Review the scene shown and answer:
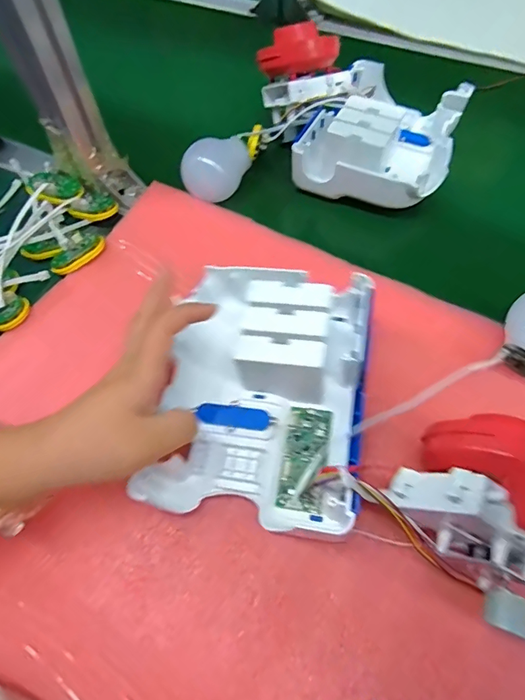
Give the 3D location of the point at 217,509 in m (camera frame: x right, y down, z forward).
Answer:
(-0.031, 0.109, 0.303)

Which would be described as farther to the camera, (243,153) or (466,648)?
(243,153)

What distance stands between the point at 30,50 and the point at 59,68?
2.8 cm

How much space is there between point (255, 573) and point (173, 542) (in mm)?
57

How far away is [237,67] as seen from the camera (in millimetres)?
732

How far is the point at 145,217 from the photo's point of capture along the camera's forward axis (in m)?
0.45

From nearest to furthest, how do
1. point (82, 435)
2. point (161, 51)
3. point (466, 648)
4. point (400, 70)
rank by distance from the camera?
1. point (82, 435)
2. point (466, 648)
3. point (400, 70)
4. point (161, 51)

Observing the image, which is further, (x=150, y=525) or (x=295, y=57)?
(x=295, y=57)

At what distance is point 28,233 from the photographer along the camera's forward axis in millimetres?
422

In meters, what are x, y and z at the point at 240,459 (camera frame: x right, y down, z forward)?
(-0.015, 0.076, 0.307)

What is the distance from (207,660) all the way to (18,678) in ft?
0.37

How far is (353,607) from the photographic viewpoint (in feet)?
0.89

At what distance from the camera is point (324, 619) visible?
10.49 inches

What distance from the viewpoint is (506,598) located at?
241mm

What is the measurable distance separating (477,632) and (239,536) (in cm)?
15.6

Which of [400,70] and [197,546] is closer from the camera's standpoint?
[197,546]

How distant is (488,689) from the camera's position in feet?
0.83

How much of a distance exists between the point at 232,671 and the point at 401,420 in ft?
0.62

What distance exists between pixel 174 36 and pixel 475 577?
0.87 metres

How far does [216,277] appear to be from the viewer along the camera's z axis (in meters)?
0.35

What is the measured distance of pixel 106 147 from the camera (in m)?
0.45

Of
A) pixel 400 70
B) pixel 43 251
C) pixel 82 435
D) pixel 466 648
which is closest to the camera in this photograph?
pixel 82 435

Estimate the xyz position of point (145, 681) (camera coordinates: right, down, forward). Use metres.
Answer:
(-0.067, 0.191, 0.256)
